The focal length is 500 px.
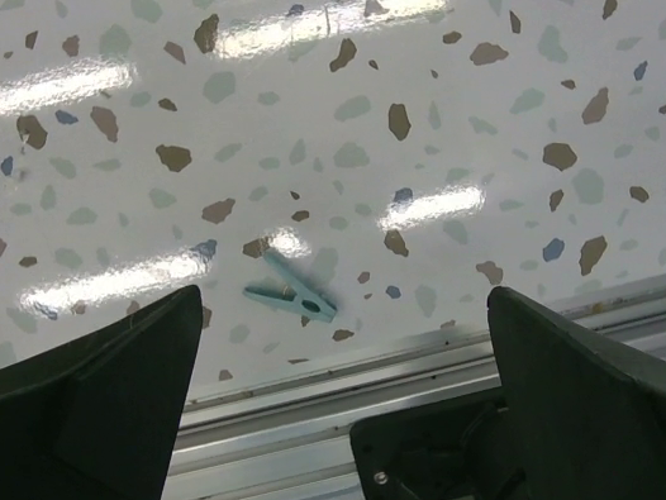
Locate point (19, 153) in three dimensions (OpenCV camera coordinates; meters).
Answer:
(-0.174, -0.054, 0.279)

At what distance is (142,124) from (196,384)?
16.2cm

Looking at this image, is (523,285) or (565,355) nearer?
(565,355)

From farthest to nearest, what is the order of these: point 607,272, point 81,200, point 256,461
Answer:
point 256,461 > point 607,272 > point 81,200

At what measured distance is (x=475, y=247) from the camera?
30.2 cm

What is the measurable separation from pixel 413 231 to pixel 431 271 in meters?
0.03

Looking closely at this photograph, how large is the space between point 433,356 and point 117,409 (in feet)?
0.82

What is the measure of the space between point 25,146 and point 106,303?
0.325 ft

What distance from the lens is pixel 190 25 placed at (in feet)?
0.87

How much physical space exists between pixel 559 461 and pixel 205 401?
262 mm

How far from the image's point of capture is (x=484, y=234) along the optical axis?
301 mm

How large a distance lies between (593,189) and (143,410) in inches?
11.09

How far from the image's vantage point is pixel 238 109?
27.7 cm

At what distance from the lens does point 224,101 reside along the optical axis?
0.28m

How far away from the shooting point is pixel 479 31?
0.885 ft

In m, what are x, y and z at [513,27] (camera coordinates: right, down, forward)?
(0.100, -0.124, 0.270)

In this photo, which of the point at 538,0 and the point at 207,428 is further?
the point at 207,428

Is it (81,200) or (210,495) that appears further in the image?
(210,495)

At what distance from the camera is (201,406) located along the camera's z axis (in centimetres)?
32.5

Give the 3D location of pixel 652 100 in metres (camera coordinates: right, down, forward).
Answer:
(0.188, -0.088, 0.283)

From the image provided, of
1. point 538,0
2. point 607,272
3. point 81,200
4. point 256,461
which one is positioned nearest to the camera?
point 538,0

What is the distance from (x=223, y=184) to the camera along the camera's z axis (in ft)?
0.94

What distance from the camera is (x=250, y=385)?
1.054ft
